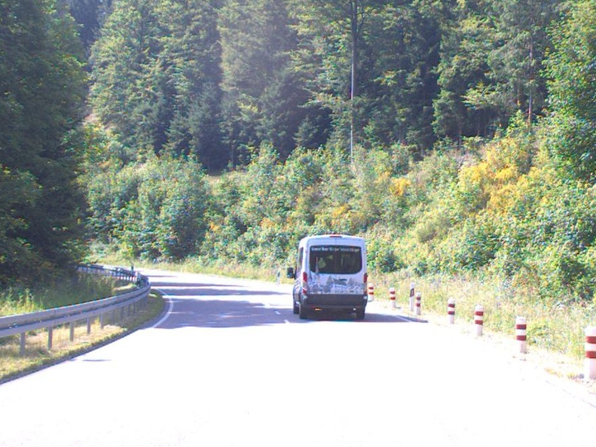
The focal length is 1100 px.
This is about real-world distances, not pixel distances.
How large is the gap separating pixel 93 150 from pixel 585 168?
33881 millimetres

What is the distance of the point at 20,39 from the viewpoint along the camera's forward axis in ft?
151

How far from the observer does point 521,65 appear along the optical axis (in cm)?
7711

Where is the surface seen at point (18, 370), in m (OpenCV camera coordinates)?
(-4.31, 2.19, 17.79)

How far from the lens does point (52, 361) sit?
19446 mm

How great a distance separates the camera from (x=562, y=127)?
1552 inches

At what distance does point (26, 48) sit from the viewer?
152 feet

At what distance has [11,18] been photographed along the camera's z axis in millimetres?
43345

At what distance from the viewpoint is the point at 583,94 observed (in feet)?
131

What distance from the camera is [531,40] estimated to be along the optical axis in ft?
256

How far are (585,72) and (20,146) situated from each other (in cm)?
2369

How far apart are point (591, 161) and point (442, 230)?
28.4 m

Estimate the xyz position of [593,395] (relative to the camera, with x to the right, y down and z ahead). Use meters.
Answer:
(3.74, 2.08, 13.63)

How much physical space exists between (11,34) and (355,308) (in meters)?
17.9

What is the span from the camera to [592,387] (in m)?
14.3

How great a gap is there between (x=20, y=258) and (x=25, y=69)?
46.8 ft

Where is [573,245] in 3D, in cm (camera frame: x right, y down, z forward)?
(847, 61, 3330)
